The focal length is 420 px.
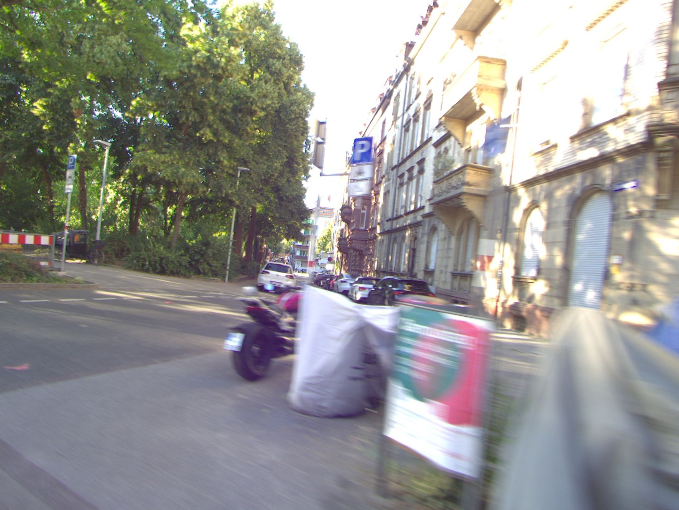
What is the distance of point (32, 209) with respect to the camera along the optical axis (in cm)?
2314

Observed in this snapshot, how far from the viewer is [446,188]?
679 inches

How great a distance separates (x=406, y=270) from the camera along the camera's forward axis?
2530 centimetres

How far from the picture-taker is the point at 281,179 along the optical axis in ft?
94.0

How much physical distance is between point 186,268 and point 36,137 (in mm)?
9955

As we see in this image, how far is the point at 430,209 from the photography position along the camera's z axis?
2229 centimetres

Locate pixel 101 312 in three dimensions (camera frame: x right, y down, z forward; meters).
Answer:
(-4.51, 1.04, 7.67)

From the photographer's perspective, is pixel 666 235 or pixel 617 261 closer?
pixel 666 235

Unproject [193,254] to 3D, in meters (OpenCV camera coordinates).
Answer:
(-6.39, -0.03, 17.99)

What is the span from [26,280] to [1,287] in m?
0.90

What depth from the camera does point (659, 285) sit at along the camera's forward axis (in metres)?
8.78

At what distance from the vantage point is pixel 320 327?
13.6 feet

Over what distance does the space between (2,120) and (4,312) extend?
20.8m

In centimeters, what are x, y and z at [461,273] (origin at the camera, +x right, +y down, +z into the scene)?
(485, 71, 1698)

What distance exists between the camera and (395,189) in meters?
30.3

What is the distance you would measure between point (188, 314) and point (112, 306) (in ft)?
5.05

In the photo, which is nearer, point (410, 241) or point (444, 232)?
point (444, 232)

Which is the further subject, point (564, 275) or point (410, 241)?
point (410, 241)

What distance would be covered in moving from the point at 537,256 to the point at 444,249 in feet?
21.5

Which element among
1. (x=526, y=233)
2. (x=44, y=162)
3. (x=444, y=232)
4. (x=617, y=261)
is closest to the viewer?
(x=617, y=261)

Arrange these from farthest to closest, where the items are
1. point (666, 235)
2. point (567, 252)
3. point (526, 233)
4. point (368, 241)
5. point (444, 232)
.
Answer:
point (368, 241)
point (444, 232)
point (526, 233)
point (567, 252)
point (666, 235)

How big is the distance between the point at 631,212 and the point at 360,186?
645 cm

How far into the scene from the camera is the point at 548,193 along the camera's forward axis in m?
12.3
